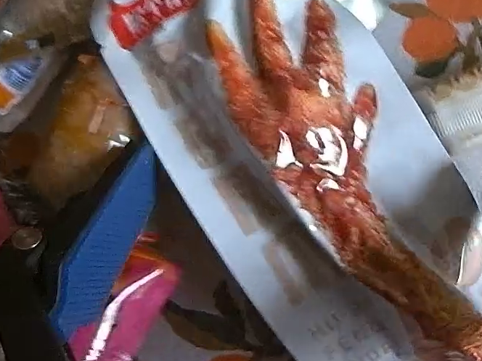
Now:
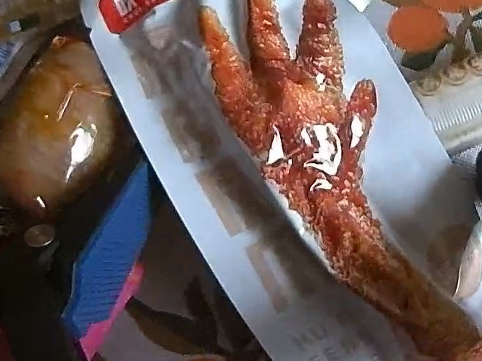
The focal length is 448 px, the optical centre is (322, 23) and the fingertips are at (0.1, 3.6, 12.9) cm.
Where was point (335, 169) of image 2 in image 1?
[342, 170]
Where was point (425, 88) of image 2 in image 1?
[438, 94]
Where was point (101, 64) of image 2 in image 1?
[114, 77]
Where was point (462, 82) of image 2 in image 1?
[471, 87]
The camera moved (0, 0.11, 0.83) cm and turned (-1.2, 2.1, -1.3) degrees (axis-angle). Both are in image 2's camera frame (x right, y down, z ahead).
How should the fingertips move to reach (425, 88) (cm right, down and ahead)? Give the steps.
In image 1: (438, 94)
Lens distortion: small
Without the rotation = (438, 94) rotated by (1.2, -2.1, 1.3) degrees = (419, 86)
Shift in x = 419 - 425 = -6 px, too small to triangulate
Depth by eye ≈ 11.6 cm
Right of the camera = (x - centre x) · depth / focal length = (425 - 322) · 11.6 / 448 = 2.7 cm
Down from the camera = (y - centre y) · depth / focal length = (88 - 23) · 11.6 / 448 = 1.7 cm
Offset = (right, down, depth) - fingertips = (2.7, 1.7, 11.6) - (0.1, 3.6, 12.9) = (2.6, -1.9, -1.3) cm
Would the fingertips close on that exact spot? no
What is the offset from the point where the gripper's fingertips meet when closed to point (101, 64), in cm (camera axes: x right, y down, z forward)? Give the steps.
In image 1: (114, 77)
Lens distortion: too large to triangulate
Depth by eye ≈ 11.4 cm
Right of the camera ≈ -6.2 cm
Down from the camera ≈ 1.1 cm
Offset = (right, down, depth) - fingertips = (-6.2, 1.1, 11.4) - (0.1, 3.6, 12.9) = (-6.3, -2.5, -1.5) cm
Would the fingertips close on that exact spot? no
